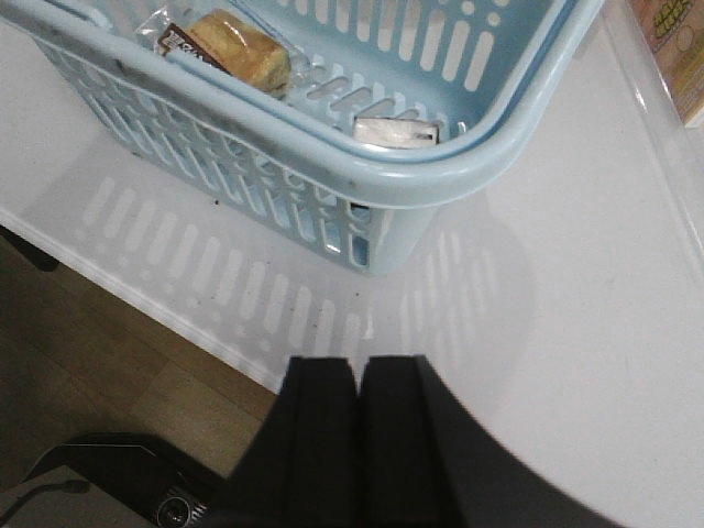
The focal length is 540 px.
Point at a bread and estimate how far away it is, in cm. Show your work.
Position in the image: (250, 55)
Edge pixels: (195, 23), (289, 78)
Size in pixels = sqrt((289 - 195)^2 + (78 - 23)^2) = 109 px
Real size ≈ 7.9 cm
Depth = focal length * real size / size in pixels = 540 * 7.9 / 109 = 39.1 cm
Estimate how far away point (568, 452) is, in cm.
33.6
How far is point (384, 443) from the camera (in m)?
0.086
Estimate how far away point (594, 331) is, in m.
0.368
